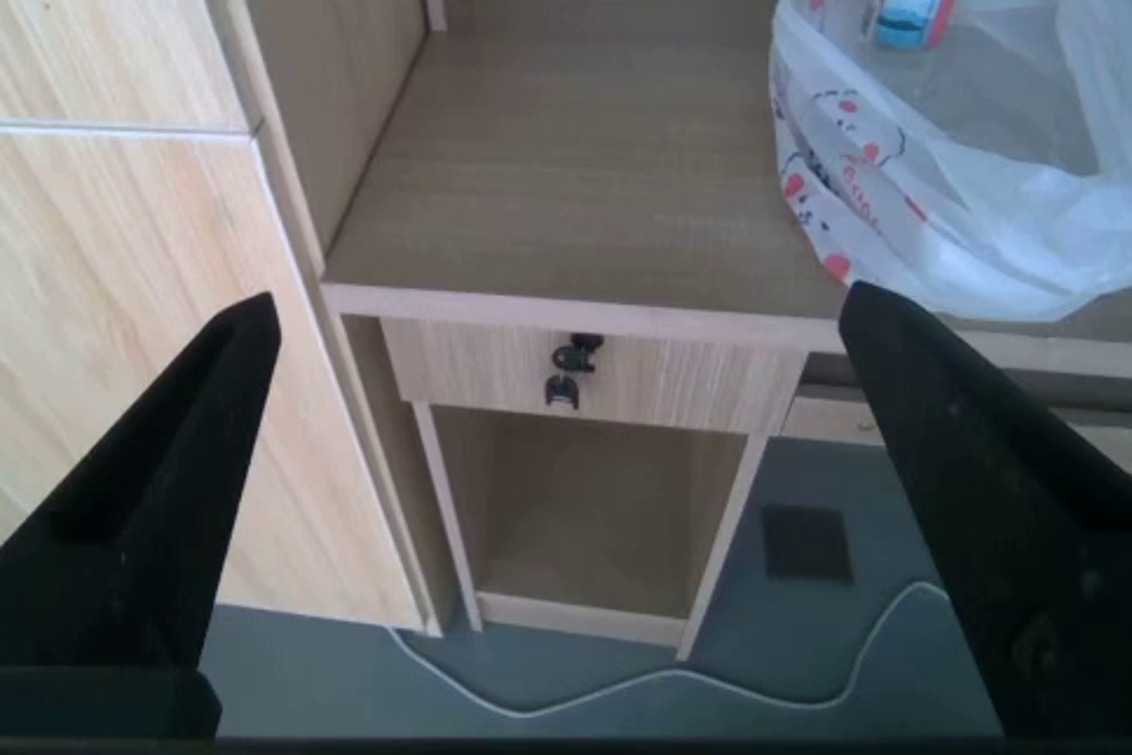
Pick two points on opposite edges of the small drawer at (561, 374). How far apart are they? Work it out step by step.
Actual size ≈ 25.6 cm
Edge pixels: (391, 361), (791, 392)
Size in the image = √((791 - 391)² + (392 - 361)²) = 401 px
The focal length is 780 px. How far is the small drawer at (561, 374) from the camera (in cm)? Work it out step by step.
Distance from the camera = focal length × actual size / size in the image = 780 × 25.6 / 401 = 49.8 cm
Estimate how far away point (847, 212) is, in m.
0.414
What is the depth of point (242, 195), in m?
0.408
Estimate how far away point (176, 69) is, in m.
0.354
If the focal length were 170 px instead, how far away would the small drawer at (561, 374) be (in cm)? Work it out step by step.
Distance from the camera = focal length × actual size / size in the image = 170 × 25.6 / 401 = 10.9 cm
